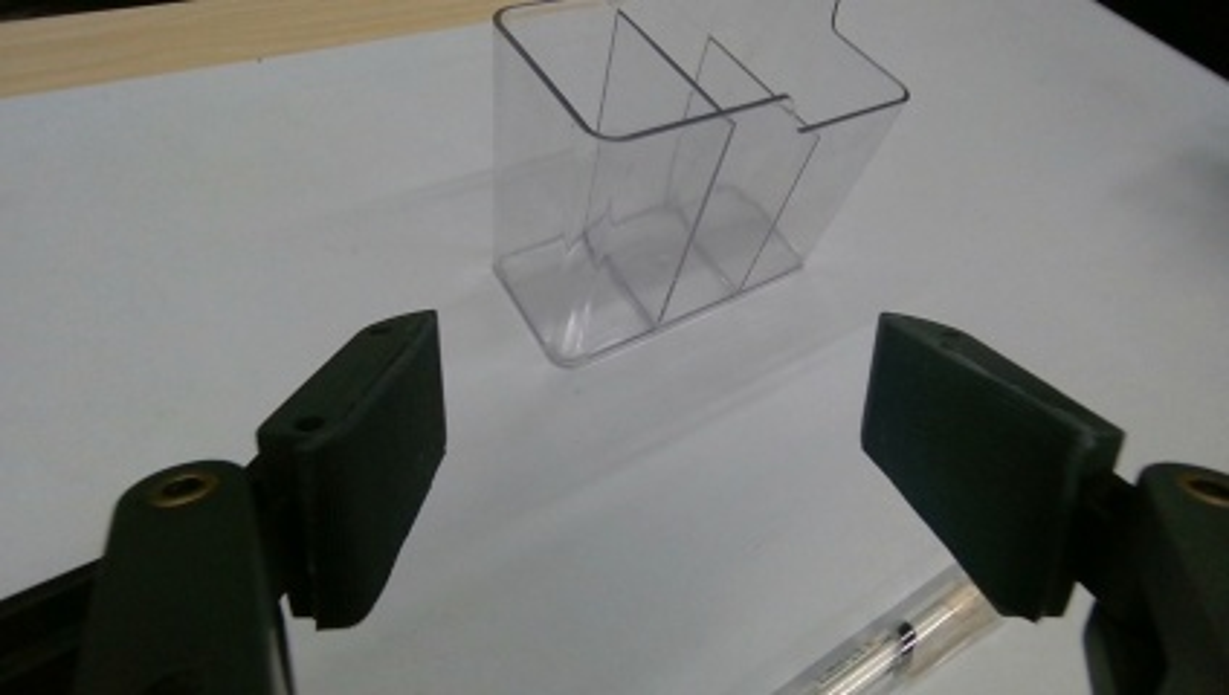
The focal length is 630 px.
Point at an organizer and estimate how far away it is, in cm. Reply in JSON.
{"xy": [723, 172], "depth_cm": 19.1}
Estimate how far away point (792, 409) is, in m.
0.237
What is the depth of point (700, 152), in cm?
17.7
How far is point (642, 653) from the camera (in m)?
0.181
